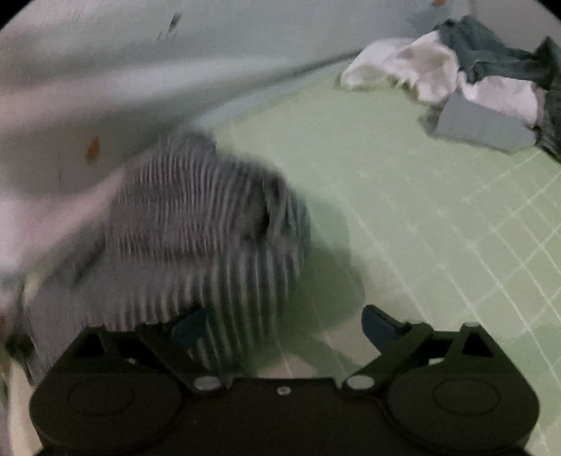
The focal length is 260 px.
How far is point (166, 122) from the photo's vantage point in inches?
15.79

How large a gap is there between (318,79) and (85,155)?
48.7 centimetres

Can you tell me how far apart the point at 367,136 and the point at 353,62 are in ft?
0.754

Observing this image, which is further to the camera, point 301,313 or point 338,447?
point 301,313

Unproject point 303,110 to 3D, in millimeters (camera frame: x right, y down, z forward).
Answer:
(32, -227, 406)

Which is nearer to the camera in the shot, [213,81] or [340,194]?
[340,194]

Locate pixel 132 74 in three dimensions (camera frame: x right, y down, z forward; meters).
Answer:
(-0.248, -0.274, 0.304)

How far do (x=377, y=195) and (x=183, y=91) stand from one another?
36.6 cm

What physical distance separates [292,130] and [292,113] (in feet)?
0.193

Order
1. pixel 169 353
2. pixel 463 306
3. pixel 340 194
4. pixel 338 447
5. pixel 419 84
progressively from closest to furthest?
pixel 338 447 < pixel 169 353 < pixel 463 306 < pixel 340 194 < pixel 419 84

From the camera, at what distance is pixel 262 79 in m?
0.425

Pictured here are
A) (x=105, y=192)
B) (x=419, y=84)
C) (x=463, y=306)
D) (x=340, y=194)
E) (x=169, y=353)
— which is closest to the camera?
(x=169, y=353)

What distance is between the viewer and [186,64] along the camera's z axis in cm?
33.6

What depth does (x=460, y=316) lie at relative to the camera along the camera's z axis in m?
0.161

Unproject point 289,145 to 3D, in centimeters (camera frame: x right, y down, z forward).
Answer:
(0.7, -13.8, 35.3)

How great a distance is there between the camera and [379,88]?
391 millimetres

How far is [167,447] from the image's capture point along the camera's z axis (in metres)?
0.033

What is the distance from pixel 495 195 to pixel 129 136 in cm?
55.7

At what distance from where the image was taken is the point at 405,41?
0.394 metres

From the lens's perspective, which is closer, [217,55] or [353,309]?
[353,309]

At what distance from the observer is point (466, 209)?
0.211 m

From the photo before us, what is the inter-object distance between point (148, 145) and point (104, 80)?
160 millimetres

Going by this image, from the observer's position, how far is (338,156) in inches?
12.12
